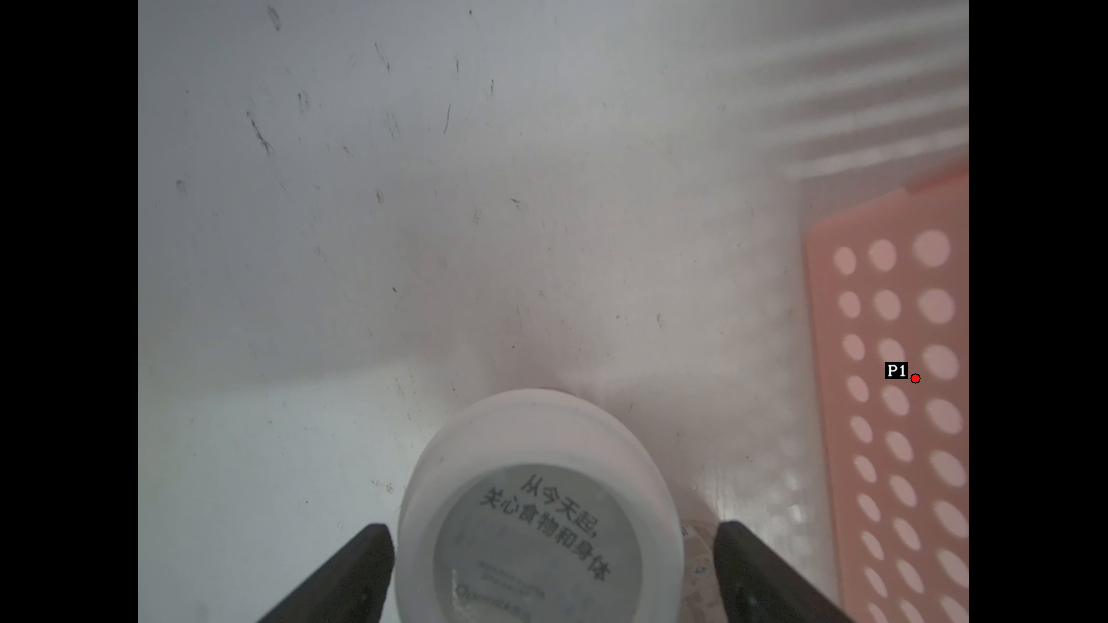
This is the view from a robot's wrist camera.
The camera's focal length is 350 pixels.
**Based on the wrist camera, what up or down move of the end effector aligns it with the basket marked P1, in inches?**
1.1 inches up

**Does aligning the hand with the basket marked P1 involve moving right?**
yes

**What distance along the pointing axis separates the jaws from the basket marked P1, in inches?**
1.0 inches

